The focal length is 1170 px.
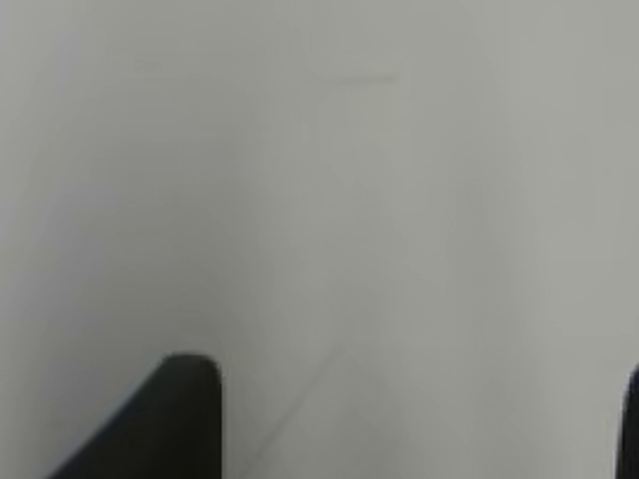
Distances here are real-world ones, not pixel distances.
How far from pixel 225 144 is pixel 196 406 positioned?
28.3cm

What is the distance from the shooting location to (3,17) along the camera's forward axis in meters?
0.418

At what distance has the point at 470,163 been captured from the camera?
37.6cm

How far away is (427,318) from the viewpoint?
0.353 meters

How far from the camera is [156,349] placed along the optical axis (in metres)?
0.358

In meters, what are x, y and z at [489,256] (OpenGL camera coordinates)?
(0.052, -0.005, -0.360)

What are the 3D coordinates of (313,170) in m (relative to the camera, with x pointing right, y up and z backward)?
(-0.002, 0.022, -0.380)

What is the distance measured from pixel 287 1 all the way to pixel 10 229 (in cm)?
12.1

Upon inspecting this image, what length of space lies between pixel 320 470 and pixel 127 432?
239mm

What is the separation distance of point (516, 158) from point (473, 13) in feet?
0.201

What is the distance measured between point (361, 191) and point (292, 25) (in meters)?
0.071

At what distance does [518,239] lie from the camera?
1.185ft

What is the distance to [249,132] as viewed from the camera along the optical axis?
0.388 meters

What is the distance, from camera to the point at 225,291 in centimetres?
36.4

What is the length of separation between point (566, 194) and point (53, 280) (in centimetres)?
16.1

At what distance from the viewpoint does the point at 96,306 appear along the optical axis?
0.366m

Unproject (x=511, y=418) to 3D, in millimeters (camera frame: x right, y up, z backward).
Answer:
(54, -50, -336)

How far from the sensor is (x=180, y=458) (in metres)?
0.103
